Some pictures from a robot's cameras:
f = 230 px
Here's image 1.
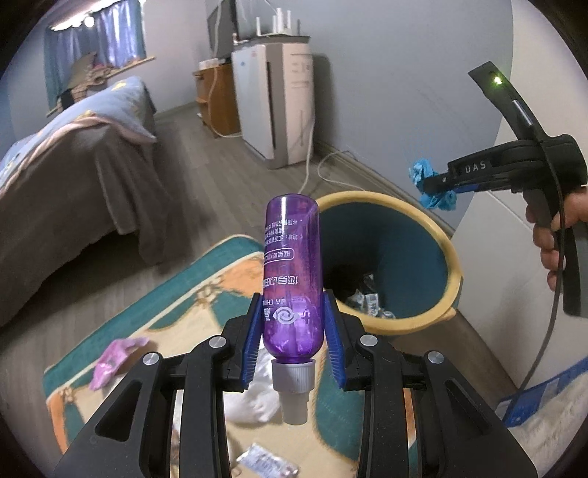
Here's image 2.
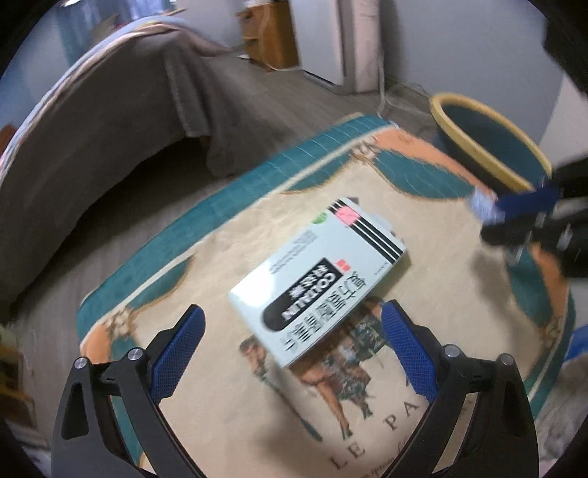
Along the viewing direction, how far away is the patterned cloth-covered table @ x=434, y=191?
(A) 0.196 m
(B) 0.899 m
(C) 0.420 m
(A) 0.196 m
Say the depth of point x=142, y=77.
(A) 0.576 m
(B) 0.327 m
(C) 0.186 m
(B) 0.327 m
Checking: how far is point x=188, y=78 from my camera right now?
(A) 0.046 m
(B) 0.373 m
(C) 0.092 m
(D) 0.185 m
(B) 0.373 m
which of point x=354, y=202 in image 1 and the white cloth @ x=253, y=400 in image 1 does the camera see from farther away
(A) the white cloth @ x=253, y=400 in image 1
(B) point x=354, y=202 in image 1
(B) point x=354, y=202 in image 1
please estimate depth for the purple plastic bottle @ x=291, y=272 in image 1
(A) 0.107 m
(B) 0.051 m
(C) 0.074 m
(A) 0.107 m
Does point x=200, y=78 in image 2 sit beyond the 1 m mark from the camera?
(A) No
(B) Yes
(A) No
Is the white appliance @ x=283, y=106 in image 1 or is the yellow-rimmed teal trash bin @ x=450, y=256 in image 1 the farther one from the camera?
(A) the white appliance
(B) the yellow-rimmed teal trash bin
(A) the white appliance
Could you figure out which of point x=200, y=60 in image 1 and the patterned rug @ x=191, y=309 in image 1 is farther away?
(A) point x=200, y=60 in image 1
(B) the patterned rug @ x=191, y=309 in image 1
(A) point x=200, y=60 in image 1
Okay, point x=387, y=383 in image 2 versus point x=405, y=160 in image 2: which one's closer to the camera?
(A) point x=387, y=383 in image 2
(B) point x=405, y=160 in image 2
(A) point x=387, y=383 in image 2
